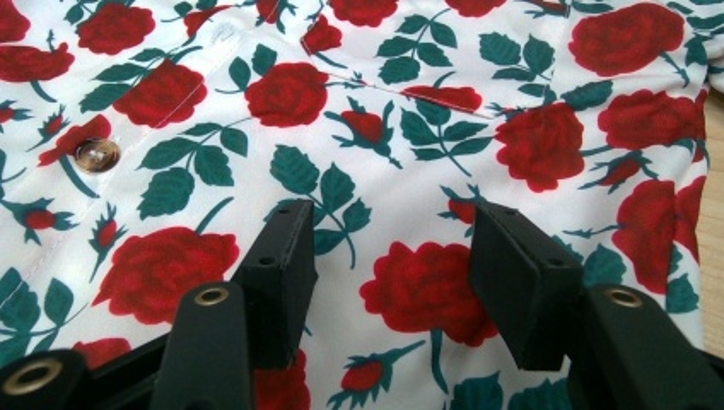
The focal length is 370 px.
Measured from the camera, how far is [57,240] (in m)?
0.14

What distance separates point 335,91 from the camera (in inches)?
6.48

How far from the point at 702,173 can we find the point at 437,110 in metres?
0.10

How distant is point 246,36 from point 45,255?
0.413 feet

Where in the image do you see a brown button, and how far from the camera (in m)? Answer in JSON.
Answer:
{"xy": [96, 154], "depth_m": 0.152}

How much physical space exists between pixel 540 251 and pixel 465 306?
36 millimetres

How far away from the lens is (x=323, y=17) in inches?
7.36

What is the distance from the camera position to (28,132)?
0.514 feet

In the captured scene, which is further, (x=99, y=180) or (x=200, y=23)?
(x=200, y=23)

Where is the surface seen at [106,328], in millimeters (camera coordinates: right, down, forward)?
(-80, 39, 115)

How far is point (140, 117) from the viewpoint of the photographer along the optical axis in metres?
0.16

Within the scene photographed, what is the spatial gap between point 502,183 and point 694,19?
0.14 meters

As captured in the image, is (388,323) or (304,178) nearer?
(388,323)

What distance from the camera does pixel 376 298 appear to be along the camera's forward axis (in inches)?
4.30

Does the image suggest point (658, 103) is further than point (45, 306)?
Yes

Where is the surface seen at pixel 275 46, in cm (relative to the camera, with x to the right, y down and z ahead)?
(-4.1, -7.6, 17.8)

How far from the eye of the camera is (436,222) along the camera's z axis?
12.6 centimetres

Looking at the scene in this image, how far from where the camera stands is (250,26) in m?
0.18
